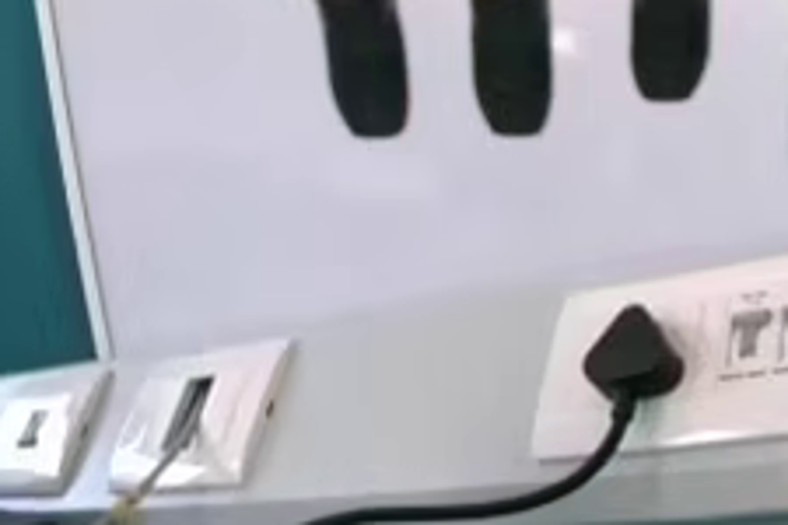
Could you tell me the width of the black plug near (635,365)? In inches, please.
Approx. 1.5 inches.
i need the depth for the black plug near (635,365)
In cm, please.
Approx. 53.1 centimetres.
